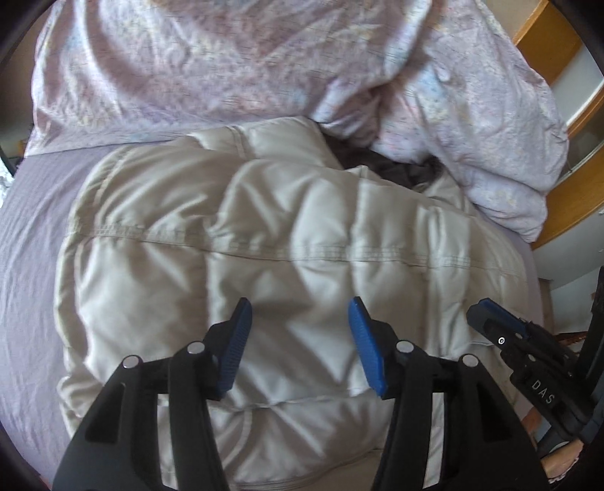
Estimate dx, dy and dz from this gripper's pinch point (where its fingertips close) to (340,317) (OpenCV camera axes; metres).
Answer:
(0.025, 0.009, 0.006)

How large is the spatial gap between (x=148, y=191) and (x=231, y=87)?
0.148 m

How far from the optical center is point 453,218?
175 mm

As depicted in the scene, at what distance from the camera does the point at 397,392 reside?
0.205 feet

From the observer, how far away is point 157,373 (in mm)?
64

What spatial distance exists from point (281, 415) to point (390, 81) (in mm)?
352

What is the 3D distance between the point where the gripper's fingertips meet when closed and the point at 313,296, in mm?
13

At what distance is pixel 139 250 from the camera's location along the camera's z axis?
0.118m

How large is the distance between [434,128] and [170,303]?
13.49 inches

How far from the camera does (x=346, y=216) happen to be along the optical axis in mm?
152

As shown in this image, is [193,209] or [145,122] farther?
[145,122]

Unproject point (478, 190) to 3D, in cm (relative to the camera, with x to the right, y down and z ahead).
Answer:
(32.8, -10.4, 32.4)

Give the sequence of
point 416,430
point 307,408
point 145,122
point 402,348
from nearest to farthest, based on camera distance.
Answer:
1. point 416,430
2. point 402,348
3. point 307,408
4. point 145,122

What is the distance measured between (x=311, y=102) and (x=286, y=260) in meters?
0.177

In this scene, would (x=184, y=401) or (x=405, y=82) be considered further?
(x=405, y=82)

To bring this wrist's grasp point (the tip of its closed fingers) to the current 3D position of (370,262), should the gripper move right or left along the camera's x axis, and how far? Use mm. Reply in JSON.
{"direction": "right", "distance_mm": 46}

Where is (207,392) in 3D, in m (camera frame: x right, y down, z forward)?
(-0.030, 0.048, 0.061)

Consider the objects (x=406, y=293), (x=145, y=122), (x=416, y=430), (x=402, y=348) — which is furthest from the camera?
(x=145, y=122)

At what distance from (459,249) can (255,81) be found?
24.6cm

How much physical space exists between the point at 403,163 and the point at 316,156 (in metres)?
0.136

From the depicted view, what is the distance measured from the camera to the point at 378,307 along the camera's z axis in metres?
0.139

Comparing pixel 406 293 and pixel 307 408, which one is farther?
pixel 406 293

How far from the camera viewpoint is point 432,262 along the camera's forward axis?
15.8cm

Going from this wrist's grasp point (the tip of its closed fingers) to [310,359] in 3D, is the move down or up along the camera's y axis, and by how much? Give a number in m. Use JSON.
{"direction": "down", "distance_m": 0.033}

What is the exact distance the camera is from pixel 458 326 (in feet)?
0.492

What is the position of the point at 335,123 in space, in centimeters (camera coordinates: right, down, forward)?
(4.0, -14.0, 23.5)

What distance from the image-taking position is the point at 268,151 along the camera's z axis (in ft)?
0.661
